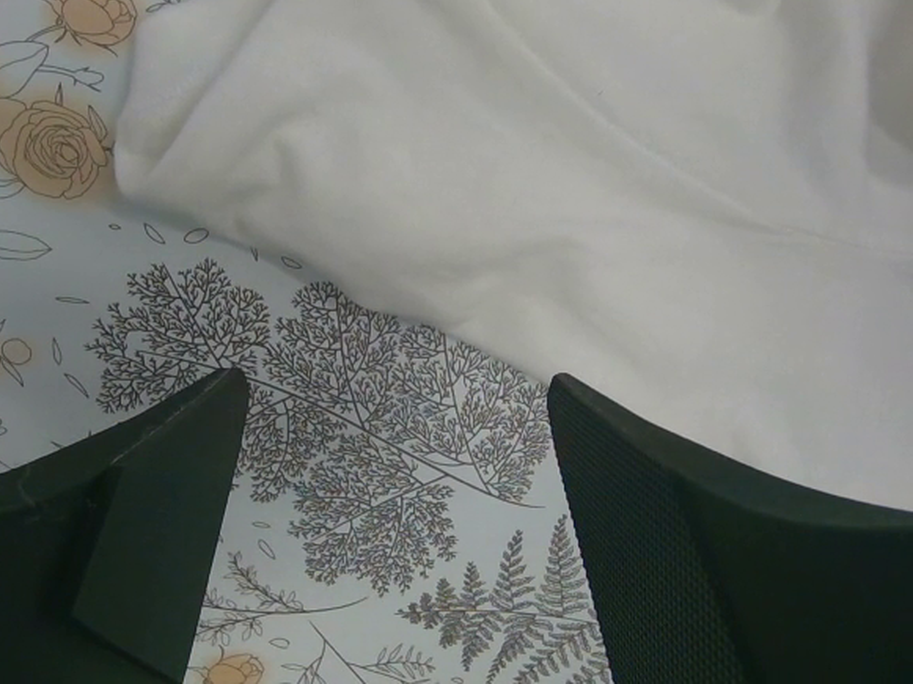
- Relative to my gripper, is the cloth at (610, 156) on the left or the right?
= right
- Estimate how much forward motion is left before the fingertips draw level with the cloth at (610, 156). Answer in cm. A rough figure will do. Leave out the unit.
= 8
